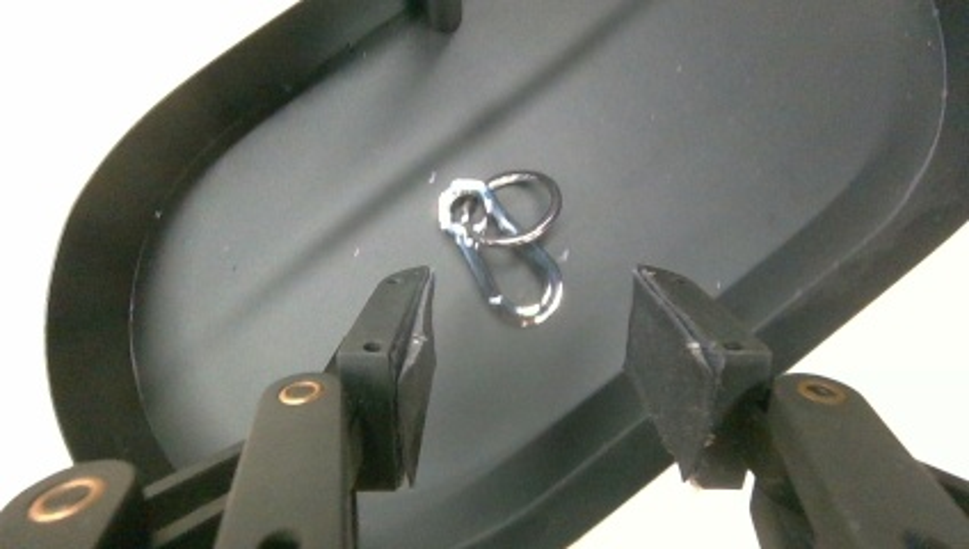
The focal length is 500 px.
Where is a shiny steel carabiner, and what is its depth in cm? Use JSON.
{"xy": [469, 188], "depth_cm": 15.7}
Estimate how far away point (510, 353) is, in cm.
15.5
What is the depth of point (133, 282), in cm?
14.9
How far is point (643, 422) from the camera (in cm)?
15.6
